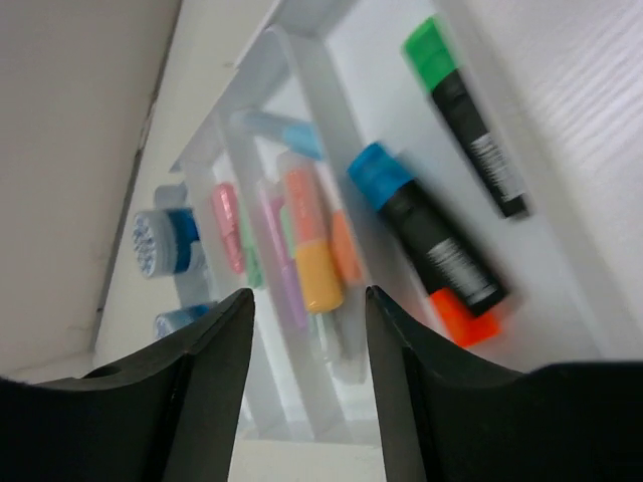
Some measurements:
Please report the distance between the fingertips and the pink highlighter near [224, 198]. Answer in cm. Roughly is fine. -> about 24 cm
